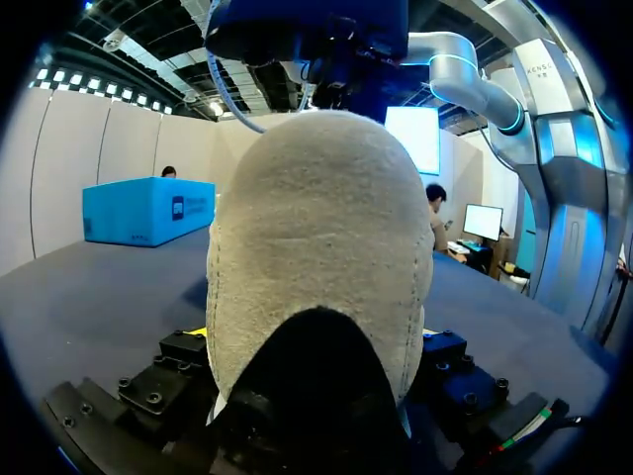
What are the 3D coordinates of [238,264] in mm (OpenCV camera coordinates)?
(-23, 7, 60)

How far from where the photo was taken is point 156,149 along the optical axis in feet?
5.762

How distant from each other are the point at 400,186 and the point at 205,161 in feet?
9.456

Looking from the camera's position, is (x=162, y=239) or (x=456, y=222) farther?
(x=456, y=222)

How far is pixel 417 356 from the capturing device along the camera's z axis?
0.062m

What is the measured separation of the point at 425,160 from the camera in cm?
154.0

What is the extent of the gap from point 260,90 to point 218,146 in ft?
8.074

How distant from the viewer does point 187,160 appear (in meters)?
2.124

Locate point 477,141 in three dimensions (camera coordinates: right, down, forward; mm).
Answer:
(2885, -1798, 2542)

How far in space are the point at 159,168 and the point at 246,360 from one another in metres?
2.721

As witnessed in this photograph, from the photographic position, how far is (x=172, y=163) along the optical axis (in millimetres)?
1981

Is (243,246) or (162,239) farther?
(162,239)

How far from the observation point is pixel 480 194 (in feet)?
7.357

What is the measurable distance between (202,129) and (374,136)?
2938mm

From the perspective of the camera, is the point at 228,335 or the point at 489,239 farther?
the point at 489,239

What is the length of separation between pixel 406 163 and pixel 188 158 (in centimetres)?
281.7

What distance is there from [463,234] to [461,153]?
1.049m

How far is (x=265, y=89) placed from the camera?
374.1cm

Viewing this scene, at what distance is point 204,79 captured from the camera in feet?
9.440

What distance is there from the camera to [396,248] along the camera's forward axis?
0.199 feet

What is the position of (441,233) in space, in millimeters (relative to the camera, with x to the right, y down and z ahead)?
(1073, -78, 1538)

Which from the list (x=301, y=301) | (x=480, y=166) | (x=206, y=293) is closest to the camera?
(x=301, y=301)

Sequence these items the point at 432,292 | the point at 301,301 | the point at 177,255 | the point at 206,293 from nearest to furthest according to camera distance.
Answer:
the point at 301,301
the point at 206,293
the point at 432,292
the point at 177,255
